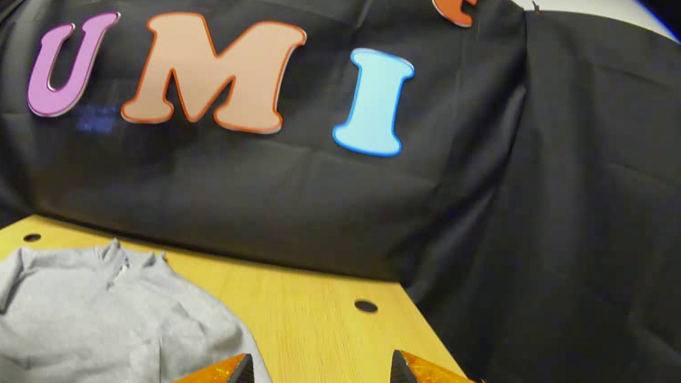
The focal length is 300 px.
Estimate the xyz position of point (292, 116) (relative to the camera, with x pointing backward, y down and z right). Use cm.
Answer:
(-65.1, -20.0, -10.8)

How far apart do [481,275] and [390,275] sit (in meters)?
0.310

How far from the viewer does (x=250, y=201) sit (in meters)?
0.654

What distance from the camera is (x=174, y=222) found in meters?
0.619

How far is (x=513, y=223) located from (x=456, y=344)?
48.8cm

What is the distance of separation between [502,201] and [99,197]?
1.155 meters

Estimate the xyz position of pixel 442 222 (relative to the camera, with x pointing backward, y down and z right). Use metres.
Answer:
(-0.797, 0.092, 0.296)

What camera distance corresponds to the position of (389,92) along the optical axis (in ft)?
2.305

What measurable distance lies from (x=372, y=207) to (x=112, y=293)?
61.9 cm

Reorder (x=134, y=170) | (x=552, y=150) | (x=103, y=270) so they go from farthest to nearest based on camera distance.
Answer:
(x=552, y=150)
(x=134, y=170)
(x=103, y=270)

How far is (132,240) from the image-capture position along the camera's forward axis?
61.0 cm

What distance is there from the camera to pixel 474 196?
0.802 meters

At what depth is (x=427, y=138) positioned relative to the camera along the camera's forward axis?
74.0 cm

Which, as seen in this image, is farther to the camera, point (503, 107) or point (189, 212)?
point (503, 107)

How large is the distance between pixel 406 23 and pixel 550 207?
2.371 ft

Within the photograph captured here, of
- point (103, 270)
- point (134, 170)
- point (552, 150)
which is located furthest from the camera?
point (552, 150)

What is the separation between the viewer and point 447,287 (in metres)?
0.826

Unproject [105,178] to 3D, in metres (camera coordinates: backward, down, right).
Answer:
(-0.546, -0.065, -0.574)

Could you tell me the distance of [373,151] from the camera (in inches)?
28.01

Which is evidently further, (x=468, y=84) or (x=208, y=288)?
(x=468, y=84)

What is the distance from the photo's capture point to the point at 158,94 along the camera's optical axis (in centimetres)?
54.4

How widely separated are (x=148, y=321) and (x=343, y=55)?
0.760 m
